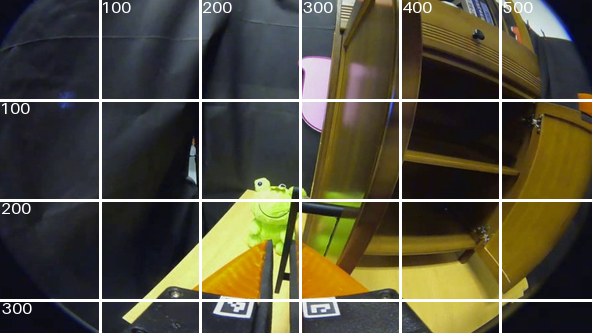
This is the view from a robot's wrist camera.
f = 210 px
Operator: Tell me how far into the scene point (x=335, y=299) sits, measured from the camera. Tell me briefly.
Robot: In camera coordinates, point (x=335, y=299) has a depth of 6.3 centimeters.
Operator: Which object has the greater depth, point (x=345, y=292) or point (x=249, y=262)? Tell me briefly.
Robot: As for point (x=345, y=292) and point (x=249, y=262), the farther away is point (x=249, y=262).
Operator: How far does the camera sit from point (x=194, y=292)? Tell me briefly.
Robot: Point (x=194, y=292) sits 6.1 centimeters from the camera.
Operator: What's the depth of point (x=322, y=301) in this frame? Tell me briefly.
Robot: In camera coordinates, point (x=322, y=301) has a depth of 6.2 centimeters.
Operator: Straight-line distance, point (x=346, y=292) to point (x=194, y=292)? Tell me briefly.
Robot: A straight line from point (x=346, y=292) to point (x=194, y=292) would be 6.2 centimeters long.
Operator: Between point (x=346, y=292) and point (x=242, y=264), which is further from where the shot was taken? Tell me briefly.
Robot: In this photo, of point (x=242, y=264) and point (x=346, y=292), the more distant one is point (x=242, y=264).
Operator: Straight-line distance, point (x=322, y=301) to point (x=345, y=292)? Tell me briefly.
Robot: The distance separating point (x=322, y=301) and point (x=345, y=292) is roughly 1.8 centimeters.
